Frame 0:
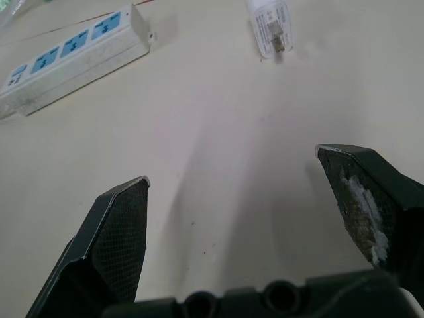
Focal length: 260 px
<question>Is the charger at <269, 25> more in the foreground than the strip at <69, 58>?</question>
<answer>yes</answer>
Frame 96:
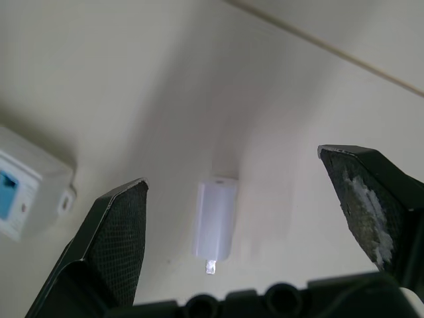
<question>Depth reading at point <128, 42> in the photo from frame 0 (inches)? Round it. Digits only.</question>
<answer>9</answer>
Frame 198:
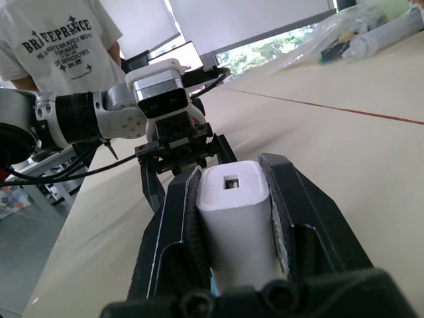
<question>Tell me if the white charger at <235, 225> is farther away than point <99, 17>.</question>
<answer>no</answer>
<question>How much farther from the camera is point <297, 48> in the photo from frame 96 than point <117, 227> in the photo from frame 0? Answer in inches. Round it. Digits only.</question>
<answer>4</answer>
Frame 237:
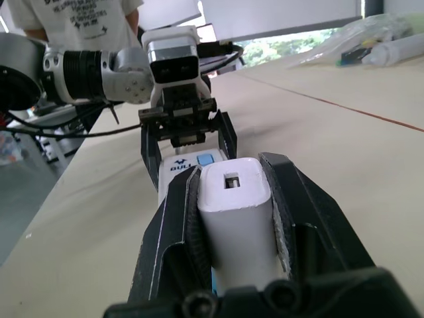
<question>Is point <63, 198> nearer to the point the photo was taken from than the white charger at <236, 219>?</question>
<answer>no</answer>
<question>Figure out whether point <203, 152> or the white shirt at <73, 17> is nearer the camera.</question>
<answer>point <203, 152></answer>
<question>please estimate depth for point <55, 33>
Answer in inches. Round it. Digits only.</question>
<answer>42</answer>
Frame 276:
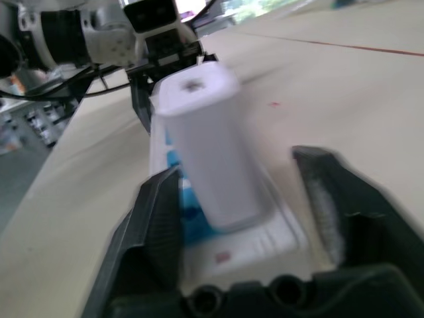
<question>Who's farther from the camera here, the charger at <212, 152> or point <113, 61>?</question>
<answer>point <113, 61></answer>
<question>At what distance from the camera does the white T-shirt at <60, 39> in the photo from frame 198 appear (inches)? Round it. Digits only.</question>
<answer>41</answer>
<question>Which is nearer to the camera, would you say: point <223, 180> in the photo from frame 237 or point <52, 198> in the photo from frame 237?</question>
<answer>point <223, 180> in the photo from frame 237</answer>
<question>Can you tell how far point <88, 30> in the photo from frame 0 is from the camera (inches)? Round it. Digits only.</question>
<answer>10</answer>
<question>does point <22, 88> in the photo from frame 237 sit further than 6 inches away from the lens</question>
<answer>yes</answer>
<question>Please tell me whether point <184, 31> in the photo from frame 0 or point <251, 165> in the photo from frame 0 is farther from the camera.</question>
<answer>point <184, 31> in the photo from frame 0</answer>
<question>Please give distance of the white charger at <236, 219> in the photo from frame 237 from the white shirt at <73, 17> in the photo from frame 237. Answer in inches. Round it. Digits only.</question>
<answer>49</answer>
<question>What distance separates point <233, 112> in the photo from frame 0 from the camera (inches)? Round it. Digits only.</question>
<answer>6</answer>
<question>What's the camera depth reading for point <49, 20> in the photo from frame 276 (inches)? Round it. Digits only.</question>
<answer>11</answer>
